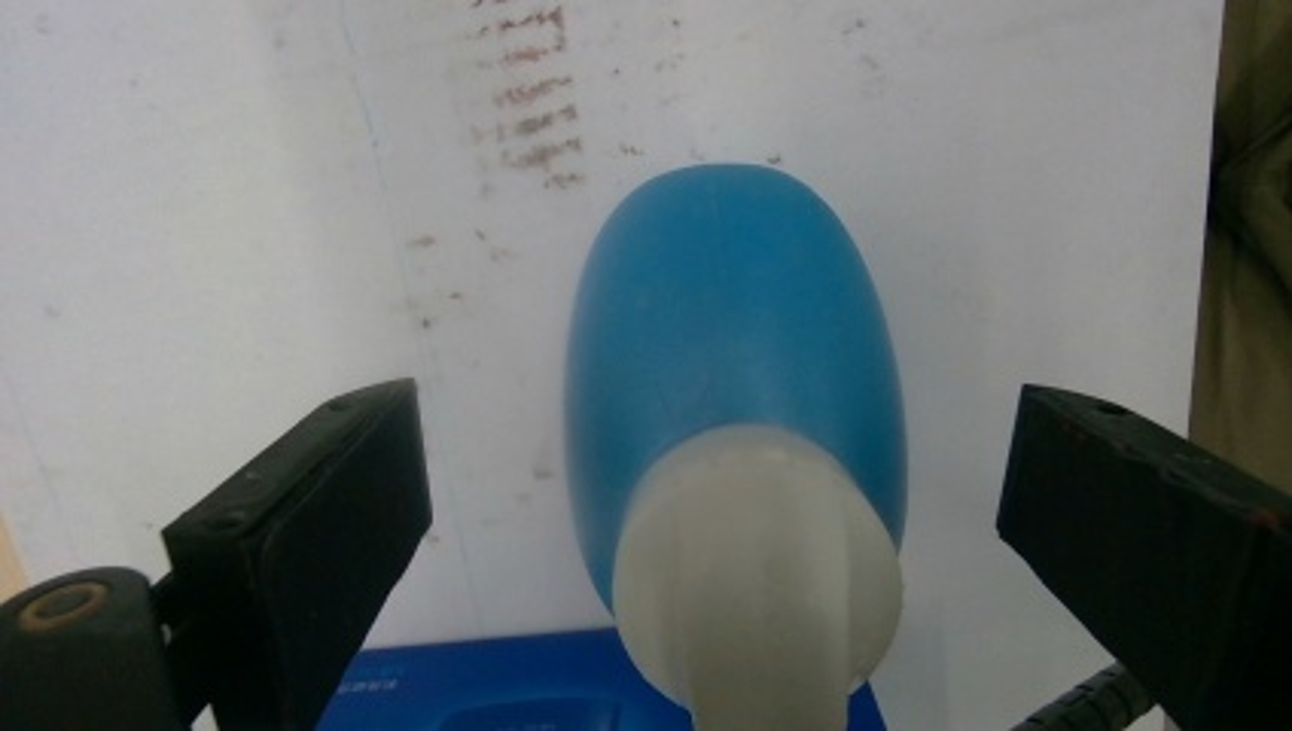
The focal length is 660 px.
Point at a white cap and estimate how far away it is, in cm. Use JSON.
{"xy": [763, 574], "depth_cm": 6.8}
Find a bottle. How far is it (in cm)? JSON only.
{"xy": [735, 379], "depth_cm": 8.7}
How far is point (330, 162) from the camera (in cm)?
24.8
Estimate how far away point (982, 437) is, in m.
0.266
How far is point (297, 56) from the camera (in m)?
0.239
